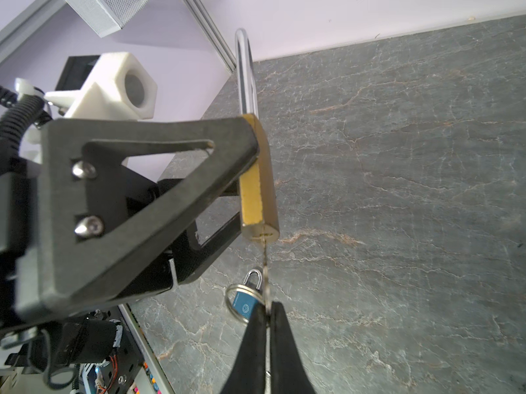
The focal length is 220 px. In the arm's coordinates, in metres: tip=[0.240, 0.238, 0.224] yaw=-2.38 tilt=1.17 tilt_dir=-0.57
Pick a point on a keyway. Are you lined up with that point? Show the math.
Keyway: at (261, 235)
Going straight down, the gripper lands at: (359, 345)
Offset right in the image ≈ 0.012 m (as if seen from straight overhead; perspective puts the point's pixel left of the landing spot)
Offset up in the image ≈ 0.023 m
Image right, in the arm's axes = (cos(yaw), sin(yaw)) = (cos(-2.38), sin(-2.38)) = (-0.724, -0.690)
Image up, in the arm's axes = (-sin(yaw), cos(yaw)) = (0.690, -0.724)
Move = offset right · image right + offset up · image up = 0.012 · (-0.724, -0.690) + 0.023 · (0.690, -0.724) = (0.007, -0.025) m
Goal = tip + move = (0.240, 0.238) + (0.007, -0.025) = (0.247, 0.213) m
Length of the move = √(0.007² + (-0.025)²) = 0.026 m
Lined up (within 0.02 m)? 0.026 ≥ 0.02, so no
